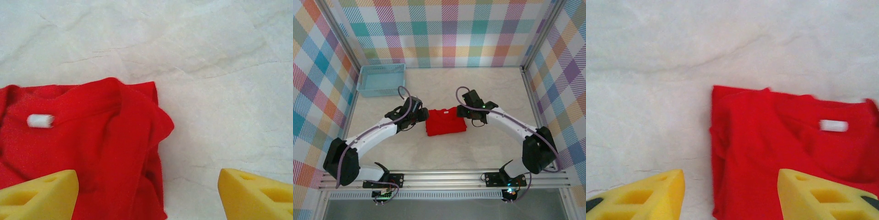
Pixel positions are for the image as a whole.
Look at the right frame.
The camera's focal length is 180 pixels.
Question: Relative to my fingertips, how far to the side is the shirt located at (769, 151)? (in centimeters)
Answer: right by 3.7 centimeters

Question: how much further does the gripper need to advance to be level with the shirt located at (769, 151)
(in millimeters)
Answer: 70 millimeters

